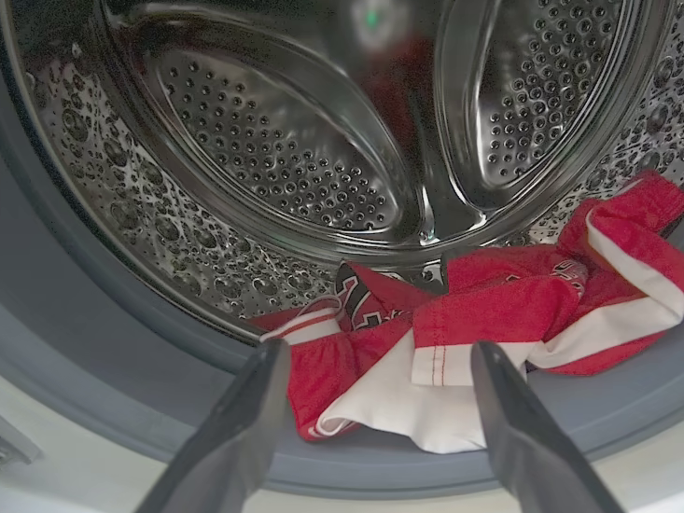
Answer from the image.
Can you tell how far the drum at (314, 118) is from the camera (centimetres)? 45.0 centimetres
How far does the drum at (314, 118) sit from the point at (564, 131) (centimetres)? 24.1 centimetres
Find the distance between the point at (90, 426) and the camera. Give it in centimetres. 18.8 centimetres
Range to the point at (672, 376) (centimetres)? 16.0 centimetres
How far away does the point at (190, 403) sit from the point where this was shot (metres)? 0.199 metres
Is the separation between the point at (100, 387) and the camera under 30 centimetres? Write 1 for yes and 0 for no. 1
